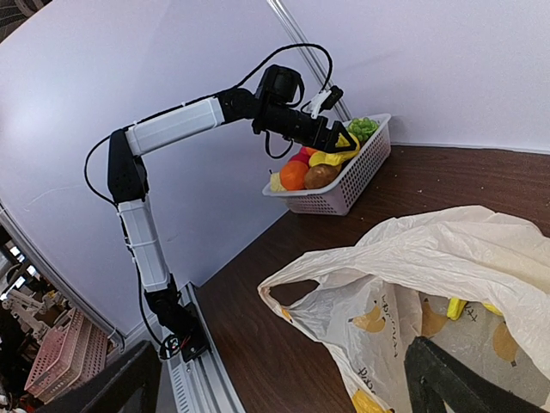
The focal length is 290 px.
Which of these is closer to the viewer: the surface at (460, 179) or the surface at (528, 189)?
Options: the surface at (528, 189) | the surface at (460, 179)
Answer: the surface at (528, 189)
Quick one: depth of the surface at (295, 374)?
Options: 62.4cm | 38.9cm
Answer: 38.9cm
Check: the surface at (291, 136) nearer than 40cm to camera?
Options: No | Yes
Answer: No
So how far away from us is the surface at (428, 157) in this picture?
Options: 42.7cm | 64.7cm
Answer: 64.7cm
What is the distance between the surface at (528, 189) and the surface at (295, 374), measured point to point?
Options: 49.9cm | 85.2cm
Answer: 49.9cm
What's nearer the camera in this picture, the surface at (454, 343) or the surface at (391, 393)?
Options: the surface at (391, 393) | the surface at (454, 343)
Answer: the surface at (391, 393)
